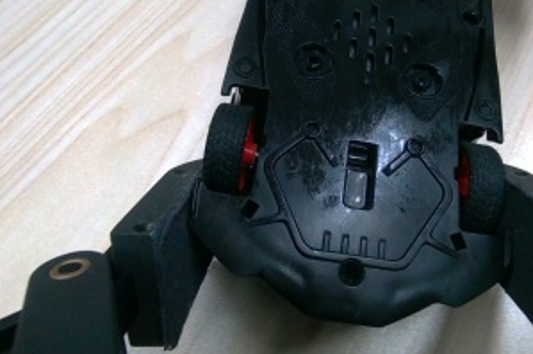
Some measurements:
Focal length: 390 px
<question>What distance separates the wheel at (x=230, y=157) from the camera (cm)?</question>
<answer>It's 7.4 centimeters away.</answer>
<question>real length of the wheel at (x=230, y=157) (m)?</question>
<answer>0.018 meters.</answer>
